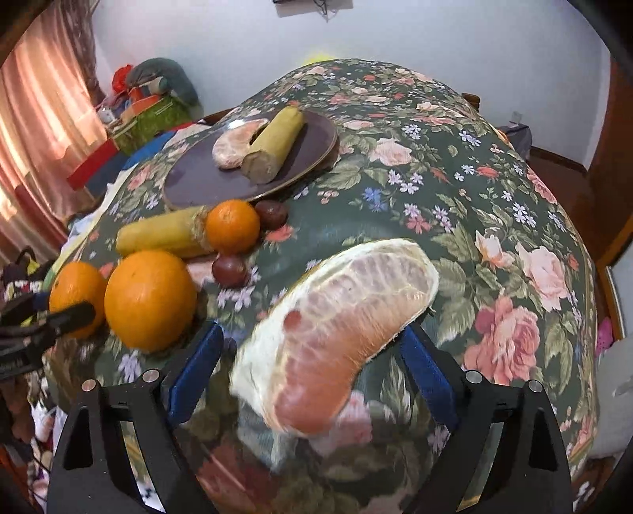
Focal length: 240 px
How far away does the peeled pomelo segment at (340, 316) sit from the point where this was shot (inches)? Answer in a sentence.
Seen from the camera, the peeled pomelo segment at (340, 316) lies at a depth of 4.0 inches.

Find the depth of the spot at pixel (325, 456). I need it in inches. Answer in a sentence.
The z-distance from the camera to the spot at pixel (325, 456) is 3.1 inches.

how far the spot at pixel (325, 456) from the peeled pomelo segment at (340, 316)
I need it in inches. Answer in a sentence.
The distance separating the spot at pixel (325, 456) and the peeled pomelo segment at (340, 316) is roughly 2.5 inches.

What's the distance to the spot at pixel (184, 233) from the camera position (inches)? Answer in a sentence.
The estimated depth of the spot at pixel (184, 233) from the camera is 6.0 inches.

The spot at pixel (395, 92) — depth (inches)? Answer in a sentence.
The z-distance from the camera to the spot at pixel (395, 92) is 14.1 inches.

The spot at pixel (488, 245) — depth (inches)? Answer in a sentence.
The depth at the spot at pixel (488, 245) is 5.7 inches.

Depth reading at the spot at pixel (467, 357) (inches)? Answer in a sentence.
The depth of the spot at pixel (467, 357) is 4.0 inches.

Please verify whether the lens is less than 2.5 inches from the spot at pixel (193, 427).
No.

